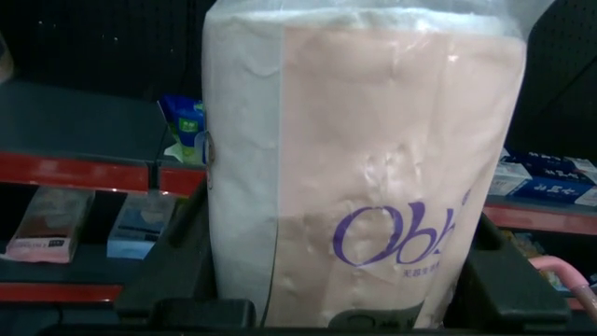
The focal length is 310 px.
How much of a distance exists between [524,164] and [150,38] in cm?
76.1

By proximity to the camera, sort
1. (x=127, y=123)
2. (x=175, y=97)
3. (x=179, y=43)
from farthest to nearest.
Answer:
(x=179, y=43)
(x=127, y=123)
(x=175, y=97)

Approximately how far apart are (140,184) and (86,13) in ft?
1.200

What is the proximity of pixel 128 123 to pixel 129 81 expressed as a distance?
112mm

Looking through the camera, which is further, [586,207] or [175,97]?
[586,207]

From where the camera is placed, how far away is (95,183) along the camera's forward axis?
1.319 feet

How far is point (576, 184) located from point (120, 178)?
0.805 meters

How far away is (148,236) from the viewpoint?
72.7 centimetres

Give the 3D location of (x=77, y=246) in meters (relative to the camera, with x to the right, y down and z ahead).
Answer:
(-0.506, 0.174, 0.703)

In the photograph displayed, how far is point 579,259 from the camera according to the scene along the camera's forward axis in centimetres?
104.2

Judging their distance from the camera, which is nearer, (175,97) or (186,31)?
(175,97)

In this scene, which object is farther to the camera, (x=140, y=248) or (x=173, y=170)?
(x=140, y=248)

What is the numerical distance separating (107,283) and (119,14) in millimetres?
560

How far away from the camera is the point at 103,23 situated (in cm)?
55.4

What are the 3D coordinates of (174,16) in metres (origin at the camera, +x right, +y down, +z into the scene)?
(-0.226, -0.288, 0.561)

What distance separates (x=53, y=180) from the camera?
389 mm

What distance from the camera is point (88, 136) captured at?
415mm

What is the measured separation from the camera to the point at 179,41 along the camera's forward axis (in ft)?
1.938

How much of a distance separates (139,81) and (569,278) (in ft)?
2.694

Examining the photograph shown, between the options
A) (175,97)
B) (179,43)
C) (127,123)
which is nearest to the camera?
(175,97)

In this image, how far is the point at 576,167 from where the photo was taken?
63.0cm

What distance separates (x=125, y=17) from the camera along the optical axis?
0.552m

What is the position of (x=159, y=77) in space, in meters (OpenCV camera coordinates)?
(-0.246, -0.170, 0.547)
